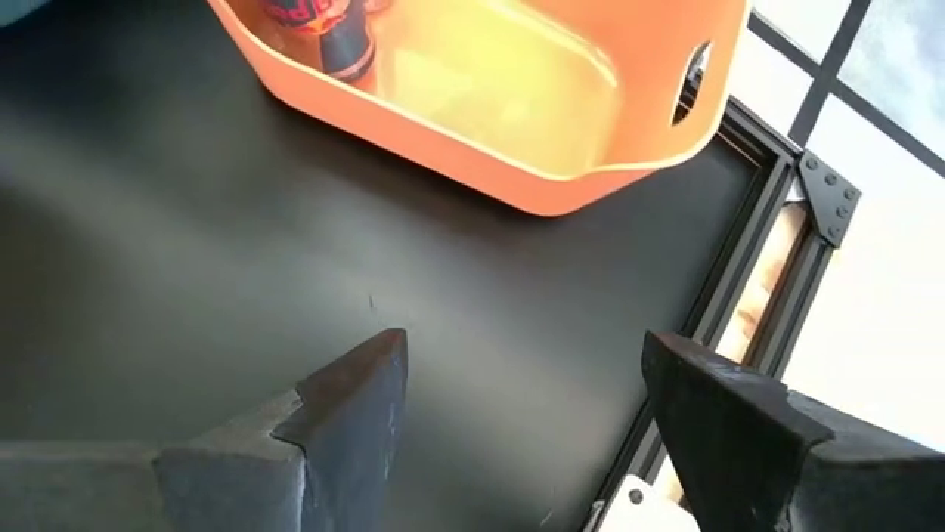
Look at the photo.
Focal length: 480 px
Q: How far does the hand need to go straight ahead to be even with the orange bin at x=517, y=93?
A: approximately 277 mm
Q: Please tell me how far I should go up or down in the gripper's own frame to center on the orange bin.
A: up by 51 mm
